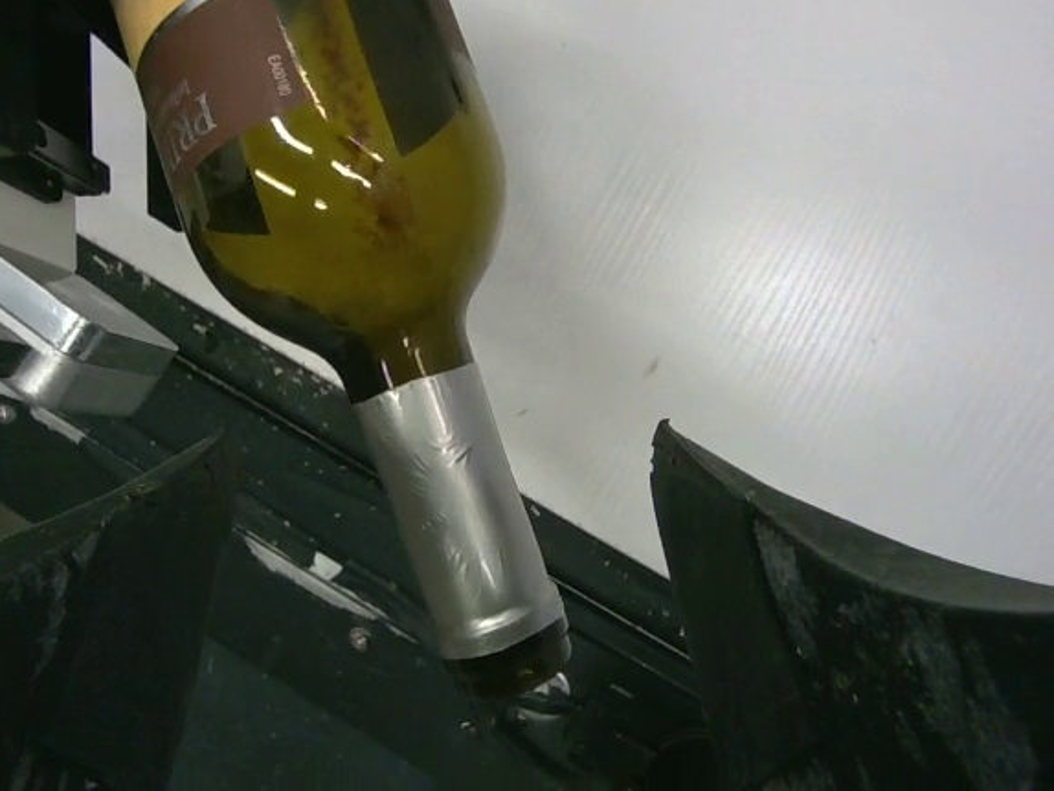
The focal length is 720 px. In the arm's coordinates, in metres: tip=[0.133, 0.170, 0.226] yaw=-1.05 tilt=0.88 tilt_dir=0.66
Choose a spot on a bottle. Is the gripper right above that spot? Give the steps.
Bottle: at (316, 111)
Going straight down, the gripper lands at: (442, 449)
Gap right in the image ≈ -0.018 m
Gap up in the image ≈ 0.065 m
Image right, in the arm's axes = (cos(yaw), sin(yaw)) = (cos(-1.05), sin(-1.05)) = (0.498, -0.867)
Image up, in the arm's axes = (-sin(yaw), cos(yaw)) = (0.867, 0.498)
Move = gap right * image right + gap up * image up = -0.018 * (0.498, -0.867) + 0.065 * (0.867, 0.498) = (0.047, 0.048) m
Goal = tip + move = (0.133, 0.170) + (0.047, 0.048) = (0.180, 0.218) m
Distance to move = sqrt(0.047^2 + 0.048^2) = 0.067 m
Lined up (within 0.02 m)? 0.067 >= 0.02, so no
